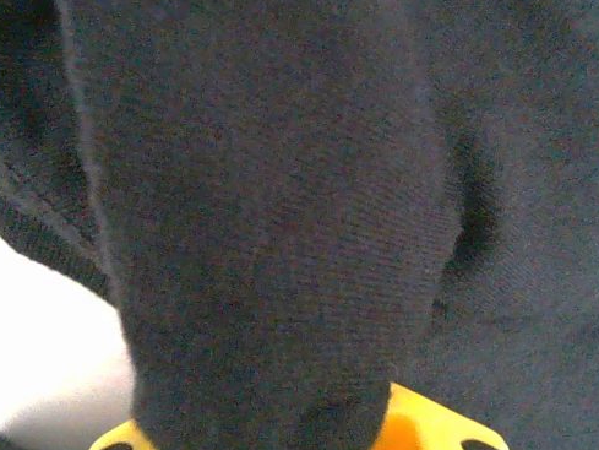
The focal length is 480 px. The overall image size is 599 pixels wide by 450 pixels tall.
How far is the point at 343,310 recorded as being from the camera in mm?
64

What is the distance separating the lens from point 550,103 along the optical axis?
0.110 meters

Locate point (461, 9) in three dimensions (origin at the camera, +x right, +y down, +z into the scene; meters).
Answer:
(0.034, -0.046, 0.100)

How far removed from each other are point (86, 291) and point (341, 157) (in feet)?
0.245

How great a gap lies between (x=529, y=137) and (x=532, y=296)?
0.037 meters

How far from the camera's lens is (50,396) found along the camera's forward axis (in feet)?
0.373

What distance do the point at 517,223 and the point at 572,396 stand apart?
69 millimetres

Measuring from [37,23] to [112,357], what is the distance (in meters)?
0.076

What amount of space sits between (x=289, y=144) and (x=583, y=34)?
88mm

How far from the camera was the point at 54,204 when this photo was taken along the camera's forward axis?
78 mm

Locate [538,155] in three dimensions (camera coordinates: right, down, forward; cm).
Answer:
(5.4, -1.6, 11.0)

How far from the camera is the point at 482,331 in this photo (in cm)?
12.5

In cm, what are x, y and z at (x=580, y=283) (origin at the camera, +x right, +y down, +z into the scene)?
(7.1, 1.5, 12.3)

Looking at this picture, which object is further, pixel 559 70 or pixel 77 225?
pixel 559 70

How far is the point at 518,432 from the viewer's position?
0.140 m

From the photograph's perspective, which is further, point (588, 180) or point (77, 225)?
point (588, 180)

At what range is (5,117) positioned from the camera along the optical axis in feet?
0.249

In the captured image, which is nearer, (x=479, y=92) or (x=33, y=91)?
(x=33, y=91)

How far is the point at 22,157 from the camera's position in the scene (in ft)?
0.250

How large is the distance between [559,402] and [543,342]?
2.2 cm

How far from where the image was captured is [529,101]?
0.355 ft
